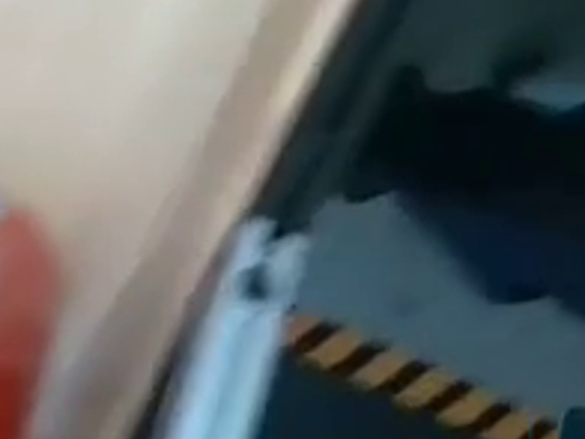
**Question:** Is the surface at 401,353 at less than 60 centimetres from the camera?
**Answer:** Yes.

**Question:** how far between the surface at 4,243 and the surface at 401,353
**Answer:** About 130 millimetres apart.

